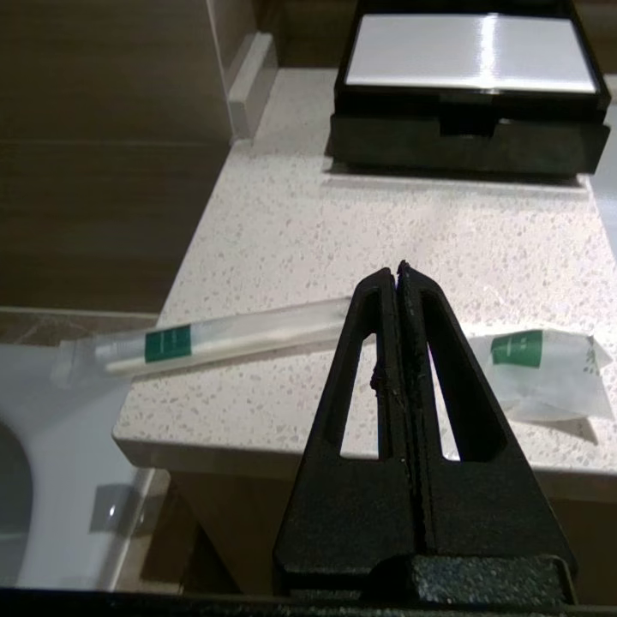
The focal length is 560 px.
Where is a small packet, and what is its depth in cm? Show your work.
Location: (542, 365)
Edges: (539, 330), (541, 421)
Span in the image = sqrt((541 - 539)**2 + (421 - 330)**2) = 91 px
Physical span ~ 5.1 cm
Distance = focal length * physical span / span in the image = 560 * 5.1 / 91 = 31.4 cm
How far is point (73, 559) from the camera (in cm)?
48.8
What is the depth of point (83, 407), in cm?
59.7
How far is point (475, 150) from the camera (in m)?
0.441
